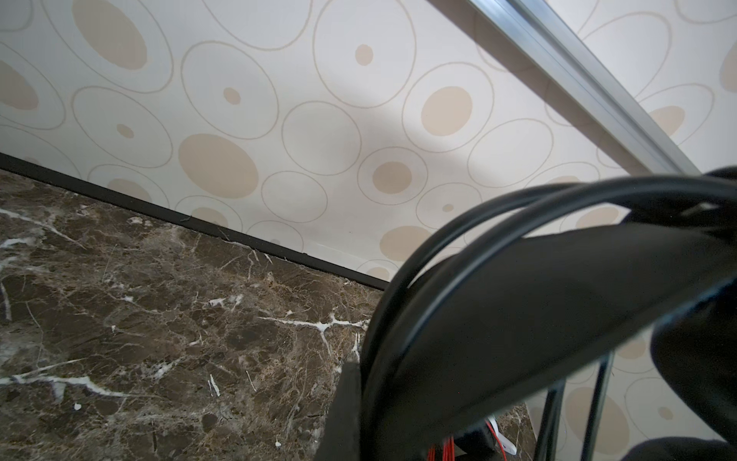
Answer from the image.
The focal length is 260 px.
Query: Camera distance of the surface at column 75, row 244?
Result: 319 millimeters.
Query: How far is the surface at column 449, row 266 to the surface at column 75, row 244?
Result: 458 millimeters.
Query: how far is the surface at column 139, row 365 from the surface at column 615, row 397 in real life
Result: 794 millimeters.
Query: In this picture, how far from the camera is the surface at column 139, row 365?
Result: 294 millimeters.
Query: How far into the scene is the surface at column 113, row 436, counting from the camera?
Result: 259 millimeters.
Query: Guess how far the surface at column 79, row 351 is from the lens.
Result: 276 millimeters.
